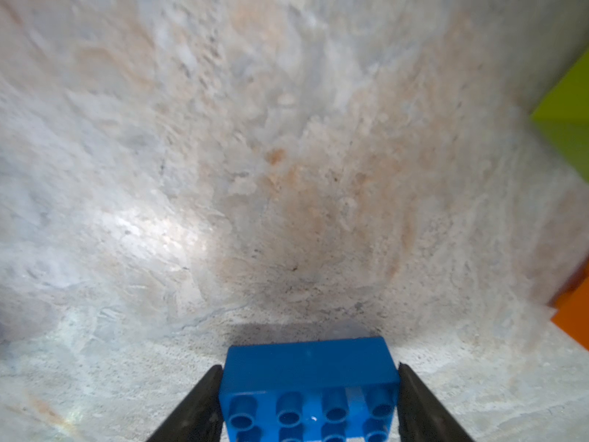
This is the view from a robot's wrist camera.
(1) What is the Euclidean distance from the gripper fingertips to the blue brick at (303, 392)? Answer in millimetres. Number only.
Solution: 13
